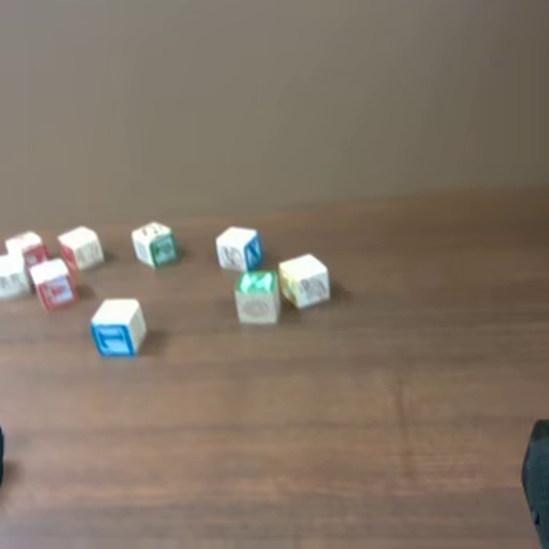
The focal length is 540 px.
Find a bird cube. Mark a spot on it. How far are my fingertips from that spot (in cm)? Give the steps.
Where the fingertips would meet: at (263, 446), depth ~ 9.5 cm
Bird cube: at (120, 330), depth ~ 40.5 cm
Ahead = object depth - fingertip depth = 40.5 - 9.5 = 31.0 cm
Right of the fingertips ~ -10.8 cm
Down from the fingertips ~ 2.7 cm
Total distance = sqrt(ahead**2 + right**2 + down**2) = sqrt(31.0**2 + (-10.8)**2 + 2.7**2) = 32.9 cm
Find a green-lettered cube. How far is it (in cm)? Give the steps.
Location: (257, 285)
Opposite edges: (257, 272), (257, 323)
Apparent size = 323 - 272 = 51 px
Physical size ~ 4.1 cm
Depth = focal length * physical size / apparent size = 540 * 4.1 / 51 = 43.4 cm
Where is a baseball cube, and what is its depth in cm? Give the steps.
Location: (238, 242)
Opposite edges: (217, 248), (262, 248)
Apparent size = 262 - 217 = 45 px
Physical size ~ 4.2 cm
Depth = focal length * physical size / apparent size = 540 * 4.2 / 45 = 50.4 cm
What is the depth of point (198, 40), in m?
0.550
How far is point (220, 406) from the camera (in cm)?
35.5
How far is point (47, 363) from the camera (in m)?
0.414
